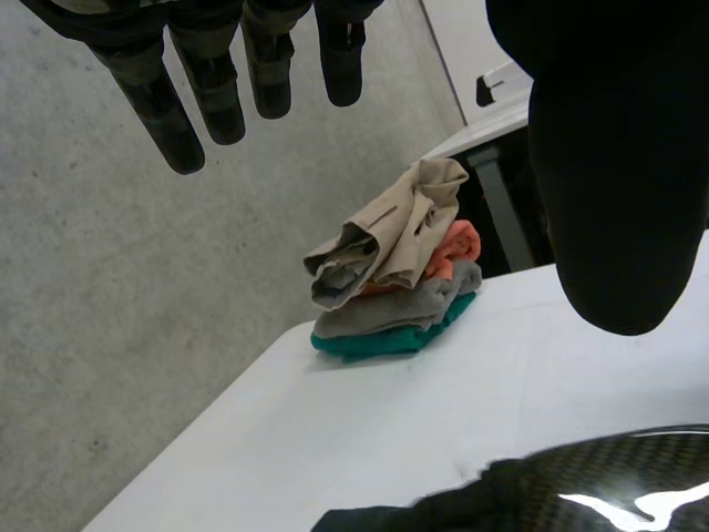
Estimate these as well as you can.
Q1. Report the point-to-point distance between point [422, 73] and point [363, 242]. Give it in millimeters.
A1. Approximately 1901 mm.

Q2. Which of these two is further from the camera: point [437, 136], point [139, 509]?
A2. Point [437, 136].

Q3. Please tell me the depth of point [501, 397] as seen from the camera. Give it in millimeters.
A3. Approximately 435 mm.

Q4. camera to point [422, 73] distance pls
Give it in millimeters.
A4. Approximately 2175 mm.

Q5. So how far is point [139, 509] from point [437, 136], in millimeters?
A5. Approximately 1974 mm.

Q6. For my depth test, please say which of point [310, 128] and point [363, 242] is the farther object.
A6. Point [310, 128].

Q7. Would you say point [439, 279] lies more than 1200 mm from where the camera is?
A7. No.

